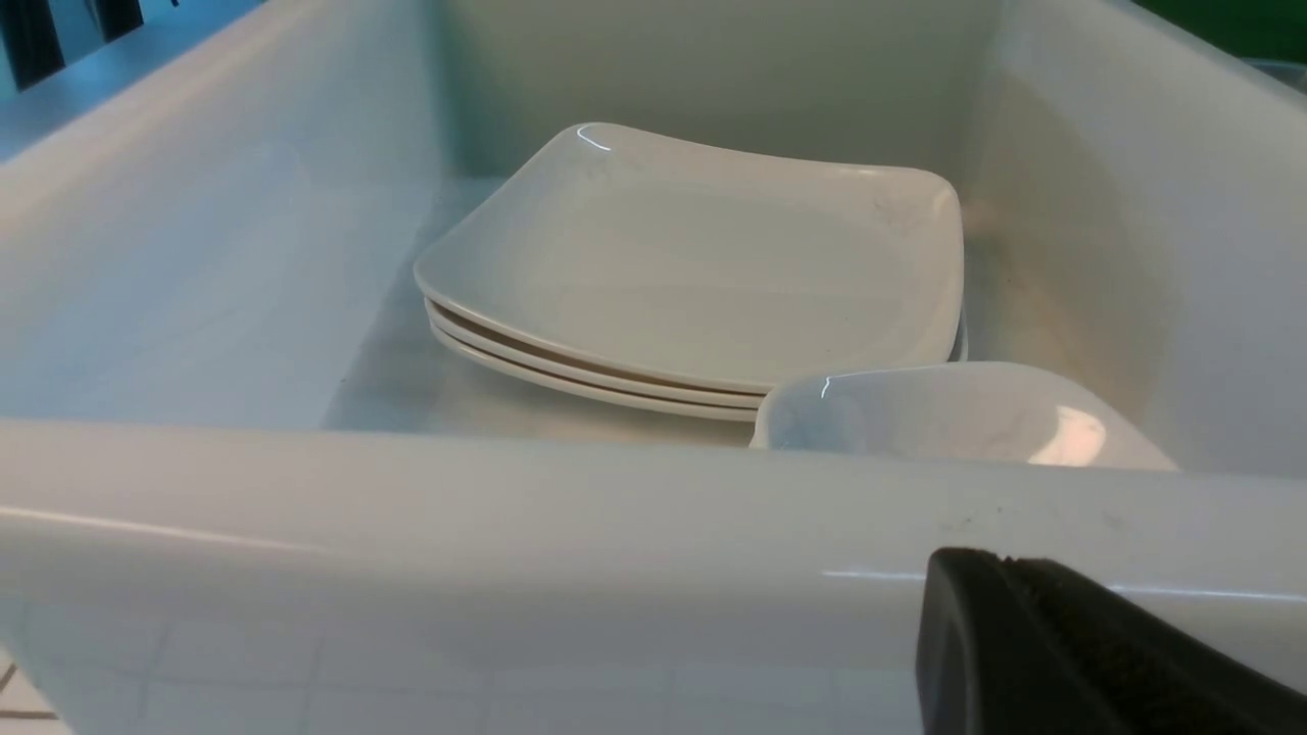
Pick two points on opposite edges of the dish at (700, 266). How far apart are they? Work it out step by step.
True size ~ 22.4 cm
Edge pixels: (455, 226), (960, 301)
Size in pixels = sqrt((960 - 455)**2 + (301 - 226)**2) = 511 px
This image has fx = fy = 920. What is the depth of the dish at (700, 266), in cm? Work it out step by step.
Distance from the camera = focal length * true size / size in pixels = 920 * 22.4 / 511 = 40.3 cm
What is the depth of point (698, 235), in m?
0.442
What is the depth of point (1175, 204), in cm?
35.3
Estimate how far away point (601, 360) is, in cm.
31.5
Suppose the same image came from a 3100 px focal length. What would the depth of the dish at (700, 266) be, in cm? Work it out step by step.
Distance from the camera = focal length * true size / size in pixels = 3100 * 22.4 / 511 = 135.9 cm
